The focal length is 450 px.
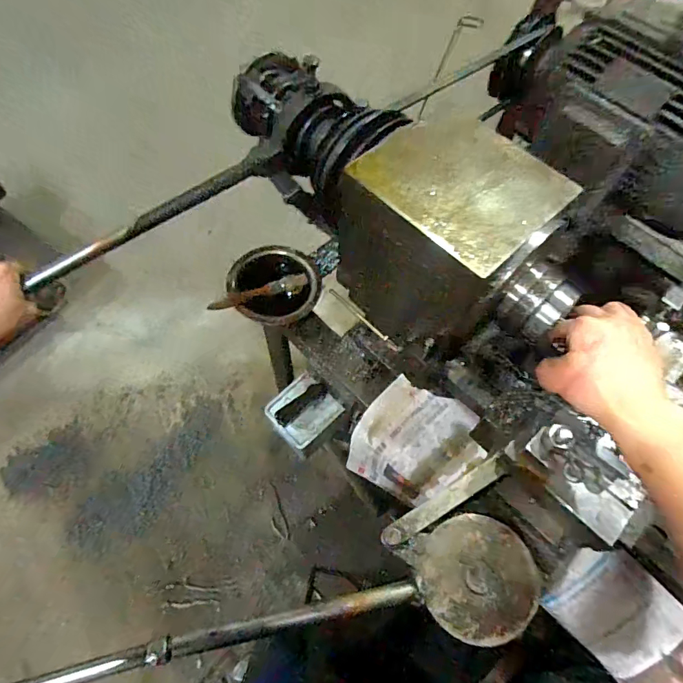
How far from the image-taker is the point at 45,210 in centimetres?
101.9

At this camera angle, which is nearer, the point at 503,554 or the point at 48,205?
the point at 503,554

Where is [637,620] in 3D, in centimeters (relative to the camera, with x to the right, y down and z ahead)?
(33.6, 31.7, 50.2)

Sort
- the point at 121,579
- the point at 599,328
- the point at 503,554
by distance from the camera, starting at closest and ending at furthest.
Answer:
the point at 599,328 → the point at 503,554 → the point at 121,579

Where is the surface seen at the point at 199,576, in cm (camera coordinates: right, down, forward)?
(-36.9, 61.3, 116.4)

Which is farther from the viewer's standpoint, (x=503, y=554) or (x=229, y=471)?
(x=229, y=471)

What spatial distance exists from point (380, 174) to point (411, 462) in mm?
385

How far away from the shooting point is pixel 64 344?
148.0 cm

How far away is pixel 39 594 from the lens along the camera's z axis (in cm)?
110.2

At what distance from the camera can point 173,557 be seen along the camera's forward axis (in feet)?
3.869

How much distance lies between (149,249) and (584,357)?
1.537 meters

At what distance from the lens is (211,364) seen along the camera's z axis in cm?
147.5

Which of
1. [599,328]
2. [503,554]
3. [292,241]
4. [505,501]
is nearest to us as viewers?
[599,328]

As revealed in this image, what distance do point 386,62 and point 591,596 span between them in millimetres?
1853

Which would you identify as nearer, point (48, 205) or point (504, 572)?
point (504, 572)

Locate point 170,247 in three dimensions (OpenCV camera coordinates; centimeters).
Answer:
(-61.4, -33.9, 161.3)

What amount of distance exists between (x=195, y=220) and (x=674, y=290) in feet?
4.932

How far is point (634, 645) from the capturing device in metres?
0.504

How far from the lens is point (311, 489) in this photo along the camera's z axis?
130.5cm

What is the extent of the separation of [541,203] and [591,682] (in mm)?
582

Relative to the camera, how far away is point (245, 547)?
1206 millimetres

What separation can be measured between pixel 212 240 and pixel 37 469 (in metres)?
0.947

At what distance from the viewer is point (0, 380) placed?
140.4cm
